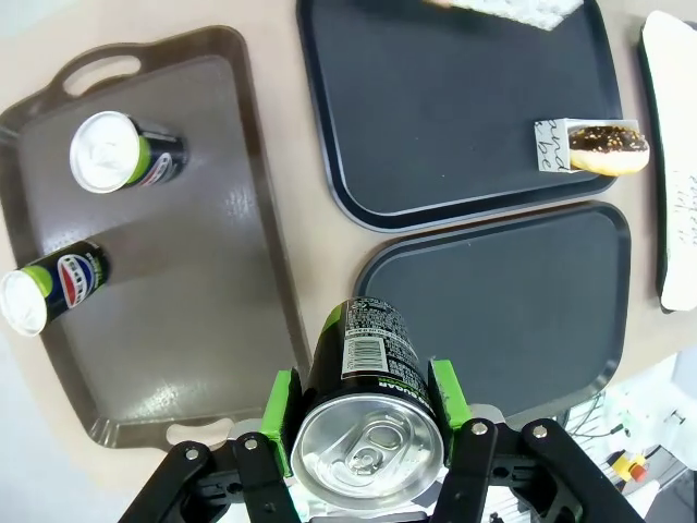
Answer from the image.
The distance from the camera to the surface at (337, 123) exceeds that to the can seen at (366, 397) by 21 centimetres.
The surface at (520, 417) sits 44 centimetres from the camera.
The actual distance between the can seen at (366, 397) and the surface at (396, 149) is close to 27 centimetres.
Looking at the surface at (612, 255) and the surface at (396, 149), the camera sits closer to the surface at (396, 149).
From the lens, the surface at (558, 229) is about 38 centimetres away.
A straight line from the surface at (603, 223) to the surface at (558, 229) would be 7 centimetres long.
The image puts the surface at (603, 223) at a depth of 39 centimetres.
